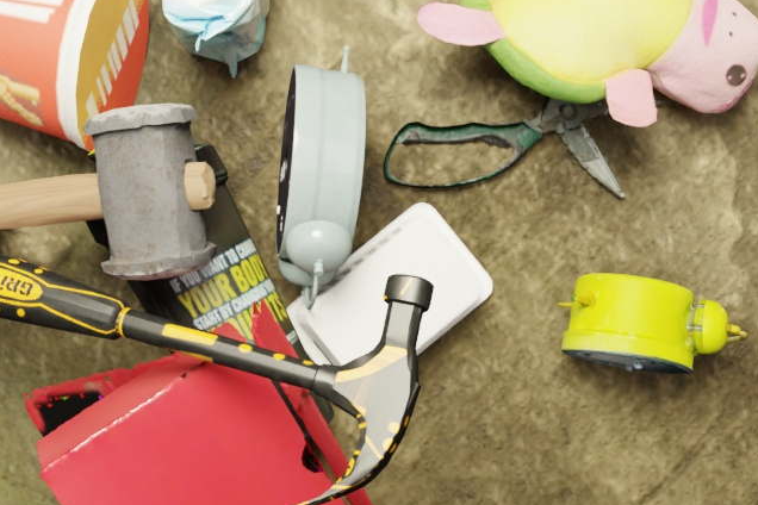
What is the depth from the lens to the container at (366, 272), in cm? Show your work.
Edge pixels: (314, 362), (462, 241)
Real span across the view ≈ 12.6 cm
Apparent span = √((462 − 314)² + (362 − 241)²) = 191 px
Focal length ≈ 1090 px
Distance from the camera = focal length × real span ÷ apparent span = 1090 × 12.6 ÷ 191 = 71.9 cm
